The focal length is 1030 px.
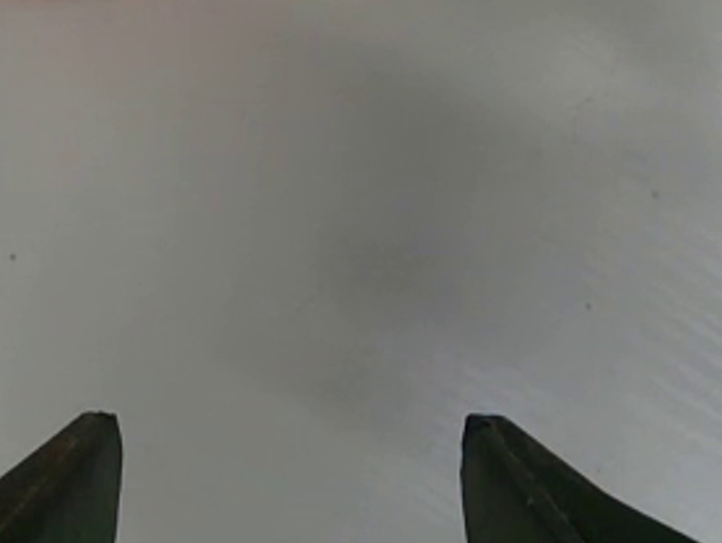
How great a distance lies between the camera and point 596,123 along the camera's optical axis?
25.4 cm

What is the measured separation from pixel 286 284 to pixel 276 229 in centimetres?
1.6

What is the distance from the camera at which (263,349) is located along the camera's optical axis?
29.3 cm

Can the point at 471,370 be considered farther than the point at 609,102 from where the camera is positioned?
Yes

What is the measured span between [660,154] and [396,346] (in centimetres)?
8.5

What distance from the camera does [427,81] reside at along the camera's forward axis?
263 mm

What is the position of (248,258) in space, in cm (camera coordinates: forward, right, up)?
(28.8, -3.2, 0.4)

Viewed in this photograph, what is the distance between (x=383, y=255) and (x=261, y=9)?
0.073 metres

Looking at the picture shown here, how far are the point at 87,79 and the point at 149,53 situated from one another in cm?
2.2

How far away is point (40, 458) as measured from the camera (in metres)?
0.121

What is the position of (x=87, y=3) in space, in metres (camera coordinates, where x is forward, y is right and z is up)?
(0.285, -0.077, 0.075)

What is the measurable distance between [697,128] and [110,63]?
0.158 metres

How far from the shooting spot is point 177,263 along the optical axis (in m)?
0.295

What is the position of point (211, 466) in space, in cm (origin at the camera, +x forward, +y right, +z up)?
(30.7, -4.6, -5.9)

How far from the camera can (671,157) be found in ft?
0.823

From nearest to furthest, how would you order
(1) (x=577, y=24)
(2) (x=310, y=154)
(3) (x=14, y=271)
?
(1) (x=577, y=24) < (2) (x=310, y=154) < (3) (x=14, y=271)

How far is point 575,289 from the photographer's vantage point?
0.264 m

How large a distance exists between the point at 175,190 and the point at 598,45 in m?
0.121

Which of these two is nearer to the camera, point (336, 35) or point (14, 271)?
point (336, 35)

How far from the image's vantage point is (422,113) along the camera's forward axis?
10.45 inches

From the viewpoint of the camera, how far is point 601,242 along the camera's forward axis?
0.852ft

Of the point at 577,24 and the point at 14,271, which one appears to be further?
the point at 14,271

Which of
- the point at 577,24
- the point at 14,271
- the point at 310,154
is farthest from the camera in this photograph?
the point at 14,271
